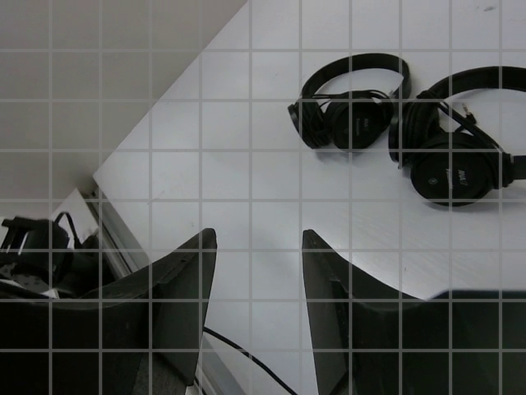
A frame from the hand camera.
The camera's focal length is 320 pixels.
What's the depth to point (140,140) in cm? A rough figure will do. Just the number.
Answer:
71
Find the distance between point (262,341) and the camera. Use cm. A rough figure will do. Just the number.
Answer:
34
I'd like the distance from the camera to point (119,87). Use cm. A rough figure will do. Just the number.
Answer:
71
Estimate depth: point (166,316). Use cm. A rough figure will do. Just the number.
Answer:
8
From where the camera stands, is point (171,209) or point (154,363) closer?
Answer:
point (154,363)
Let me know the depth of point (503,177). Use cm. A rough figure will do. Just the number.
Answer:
27
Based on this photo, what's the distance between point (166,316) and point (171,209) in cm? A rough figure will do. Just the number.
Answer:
47
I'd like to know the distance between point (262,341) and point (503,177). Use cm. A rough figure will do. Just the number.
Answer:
28
